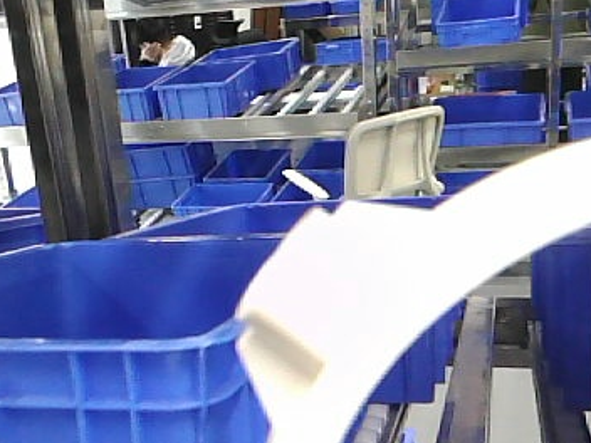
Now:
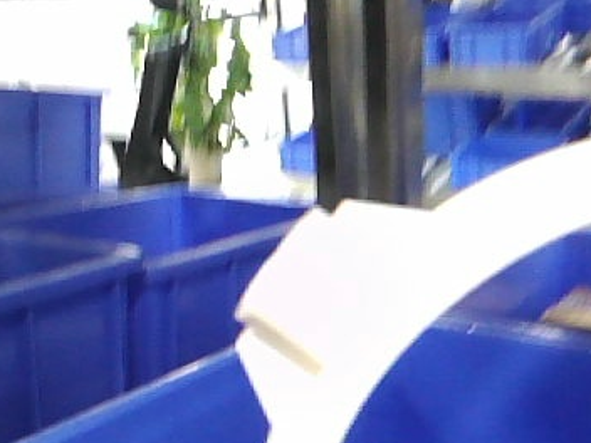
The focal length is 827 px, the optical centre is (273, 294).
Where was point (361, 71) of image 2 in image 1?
[62, 77]
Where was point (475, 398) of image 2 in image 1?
[170, 290]
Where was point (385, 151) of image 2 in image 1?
[90, 143]
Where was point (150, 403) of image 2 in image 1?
out of view
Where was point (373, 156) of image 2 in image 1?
[81, 147]
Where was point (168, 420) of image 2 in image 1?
out of view
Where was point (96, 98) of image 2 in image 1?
out of view
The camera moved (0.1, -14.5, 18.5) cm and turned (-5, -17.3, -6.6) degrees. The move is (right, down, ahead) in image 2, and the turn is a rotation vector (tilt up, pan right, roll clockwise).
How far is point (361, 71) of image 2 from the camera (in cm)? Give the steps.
Same point in image 1: (62, 77)
Lens distortion: small
With the camera's turn undone = (62, 77) rotated by (5, 17.3, 6.6) degrees = (344, -4)
Parallax in y = -4 - 71 = -75 px
Pixels from centre = -4 - 294 = -298 px
Depth = (focal length * move down - pixels from centre * move ahead) / parallax = (827 * (-14.5) - (-298) * 18.5) / (-75) = (-11991.5 - (-5513)) / (-75) = -6478.5 / (-75) = 86.4 cm
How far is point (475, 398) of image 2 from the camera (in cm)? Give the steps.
Same point in image 1: (170, 290)
Lens distortion: small
With the camera's turn undone = (170, 290) rotated by (5, 17.3, 6.6) degrees = (427, 219)
Parallax in y = 219 - 398 = -179 px
Pixels from centre = 219 - 294 = -75 px
Depth = (focal length * move down - pixels from centre * move ahead) / parallax = (827 * (-14.5) - (-75) * 18.5) / (-179) = (-11991.5 - (-1387.5)) / (-179) = -10604 / (-179) = 59.2 cm
